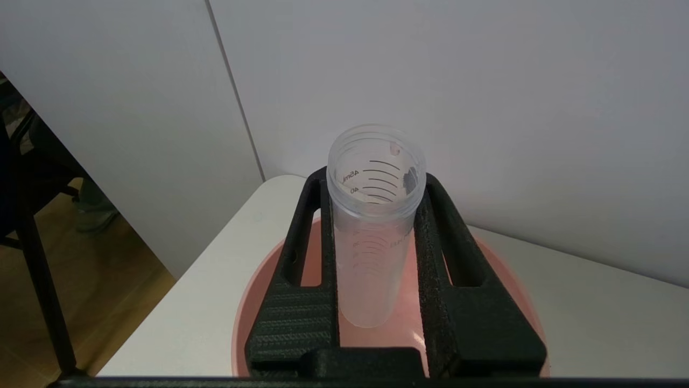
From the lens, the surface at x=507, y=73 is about 0.200 m away.
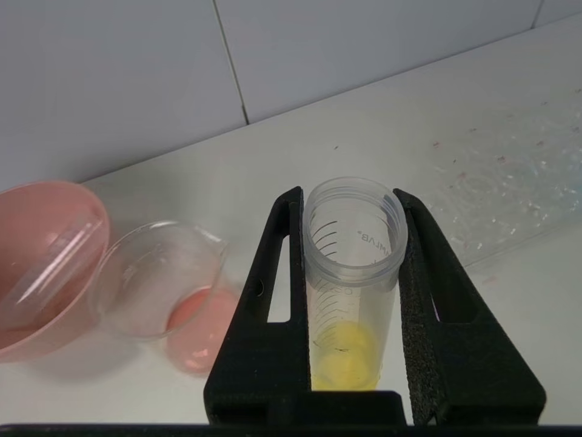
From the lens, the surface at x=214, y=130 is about 0.452 m away.
